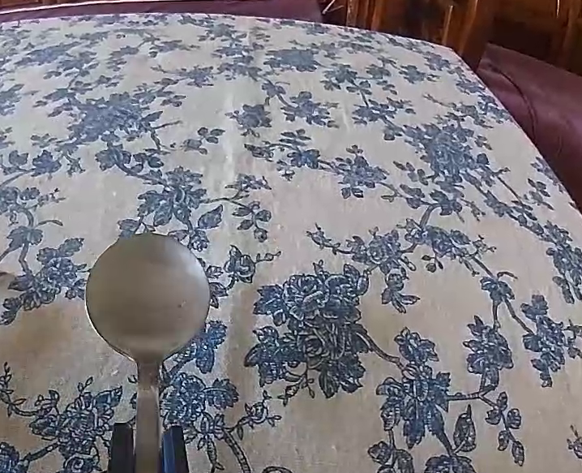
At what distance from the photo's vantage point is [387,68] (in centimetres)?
45.6

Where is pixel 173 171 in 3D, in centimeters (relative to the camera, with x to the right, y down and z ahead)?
(-6.3, -3.6, 26.9)

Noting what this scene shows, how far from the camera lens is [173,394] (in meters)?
0.162

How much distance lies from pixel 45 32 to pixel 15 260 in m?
0.397

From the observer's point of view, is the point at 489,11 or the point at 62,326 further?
the point at 489,11

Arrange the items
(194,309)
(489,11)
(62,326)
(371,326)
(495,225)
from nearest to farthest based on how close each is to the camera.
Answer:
(194,309) → (62,326) → (371,326) → (495,225) → (489,11)

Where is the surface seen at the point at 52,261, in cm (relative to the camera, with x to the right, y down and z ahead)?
(-10.5, 0.9, 20.3)

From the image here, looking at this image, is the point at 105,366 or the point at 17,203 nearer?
the point at 105,366

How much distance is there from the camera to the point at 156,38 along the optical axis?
45.9 cm

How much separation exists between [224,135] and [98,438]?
0.210 metres

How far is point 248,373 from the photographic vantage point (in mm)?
174

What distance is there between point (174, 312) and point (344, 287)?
0.089 m

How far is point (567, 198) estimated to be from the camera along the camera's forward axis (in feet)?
1.067

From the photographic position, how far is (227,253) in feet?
0.728

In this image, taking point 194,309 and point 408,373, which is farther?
point 408,373

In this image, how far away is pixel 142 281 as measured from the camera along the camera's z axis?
0.507ft

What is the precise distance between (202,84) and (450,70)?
27.3cm

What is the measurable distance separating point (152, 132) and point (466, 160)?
0.210 m

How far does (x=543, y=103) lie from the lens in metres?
0.733

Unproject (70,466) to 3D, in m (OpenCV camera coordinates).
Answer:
(-0.067, 0.072, 0.134)

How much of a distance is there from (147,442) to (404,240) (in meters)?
0.175

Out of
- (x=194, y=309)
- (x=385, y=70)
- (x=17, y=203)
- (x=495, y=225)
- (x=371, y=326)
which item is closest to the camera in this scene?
(x=194, y=309)

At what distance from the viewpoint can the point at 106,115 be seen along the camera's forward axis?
31.7cm
